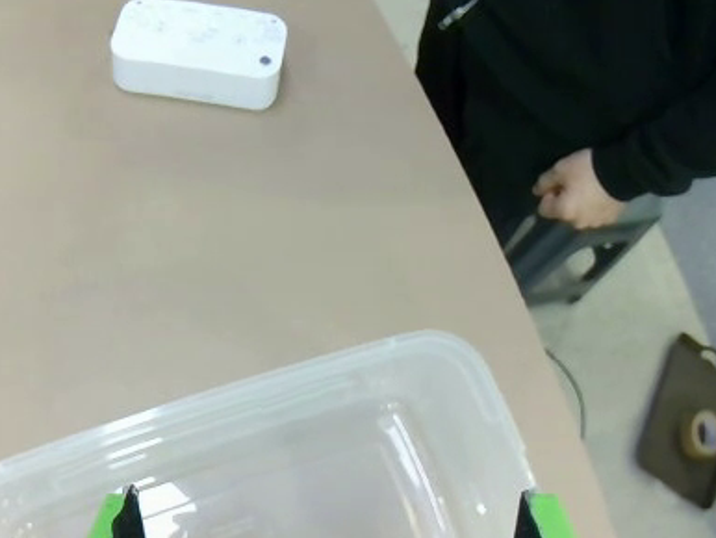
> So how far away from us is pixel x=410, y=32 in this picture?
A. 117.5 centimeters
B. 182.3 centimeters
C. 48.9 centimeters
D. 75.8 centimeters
B. 182.3 centimeters
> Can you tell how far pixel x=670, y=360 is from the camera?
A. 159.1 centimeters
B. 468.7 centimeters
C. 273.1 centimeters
A. 159.1 centimeters
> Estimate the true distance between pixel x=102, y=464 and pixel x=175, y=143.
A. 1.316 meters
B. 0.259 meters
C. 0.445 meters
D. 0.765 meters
B. 0.259 meters
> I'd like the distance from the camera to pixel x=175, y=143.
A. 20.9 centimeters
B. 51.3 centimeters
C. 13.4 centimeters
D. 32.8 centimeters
B. 51.3 centimeters
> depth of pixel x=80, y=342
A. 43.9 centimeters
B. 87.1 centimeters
A. 43.9 centimeters
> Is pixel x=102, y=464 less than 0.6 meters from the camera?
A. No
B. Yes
B. Yes
